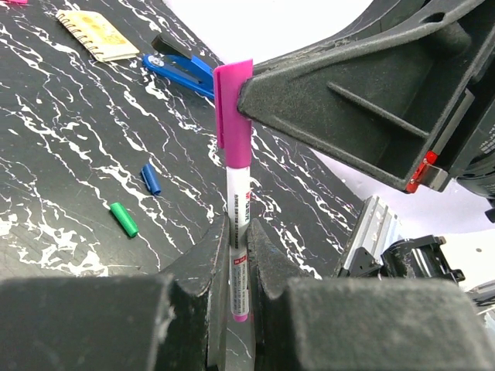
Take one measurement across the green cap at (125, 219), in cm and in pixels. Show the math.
True span ≈ 4.3 cm
Endpoints: (113, 203), (136, 234)
Span in the image = √((136 − 113)² + (234 − 203)²) = 39 px
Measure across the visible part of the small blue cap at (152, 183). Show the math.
True span ≈ 4.2 cm
Endpoints: (145, 165), (157, 195)
Span in the image = √((157 − 145)² + (195 − 165)²) = 32 px
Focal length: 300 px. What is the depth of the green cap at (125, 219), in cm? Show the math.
Depth = focal length × true span ÷ span in the image = 300 × 4.3 ÷ 39 = 33.1 cm
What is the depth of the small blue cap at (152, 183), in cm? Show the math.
Depth = focal length × true span ÷ span in the image = 300 × 4.2 ÷ 32 = 39.4 cm
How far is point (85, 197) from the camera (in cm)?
33.3
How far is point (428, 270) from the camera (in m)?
0.373
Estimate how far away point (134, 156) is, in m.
0.400
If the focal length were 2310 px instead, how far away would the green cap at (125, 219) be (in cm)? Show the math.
Depth = focal length × true span ÷ span in the image = 2310 × 4.3 ÷ 39 = 254.7 cm
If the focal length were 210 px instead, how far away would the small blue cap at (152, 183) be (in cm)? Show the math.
Depth = focal length × true span ÷ span in the image = 210 × 4.2 ÷ 32 = 27.6 cm
